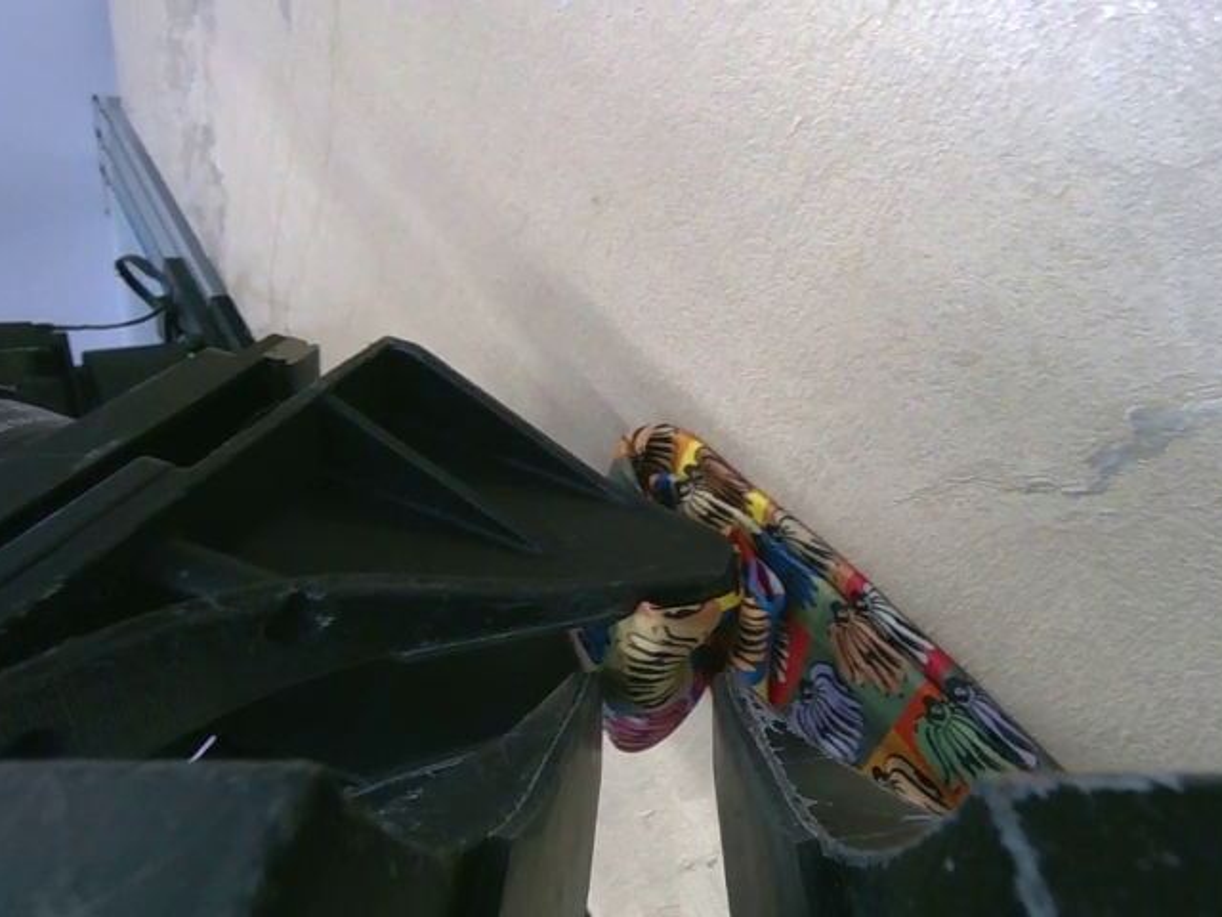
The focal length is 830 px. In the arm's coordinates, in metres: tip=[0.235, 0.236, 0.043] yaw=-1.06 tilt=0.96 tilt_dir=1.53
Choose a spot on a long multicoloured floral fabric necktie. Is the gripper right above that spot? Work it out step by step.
Long multicoloured floral fabric necktie: pixel (802, 631)
Spot straight below the gripper: (776, 619)
Error right in the image ≈ 0.007 m
Error up in the image ≈ 0.000 m
Image right, in the arm's axes = (cos(yaw), sin(yaw)) = (cos(-1.06), sin(-1.06)) = (0.489, -0.872)
Image up, in the arm's axes = (-sin(yaw), cos(yaw)) = (0.872, 0.489)
Move = error right × image right + error up × image up = 0.007 × (0.489, -0.872) + 0.000 × (0.872, 0.489) = (0.003, -0.006) m
Target = tip + move = (0.235, 0.236) + (0.003, -0.006) = (0.238, 0.230) m
Distance to move = √(0.003² + (-0.006)²) = 0.007 m
Lined up (within 0.02 m)? 0.007 < 0.02, so yes
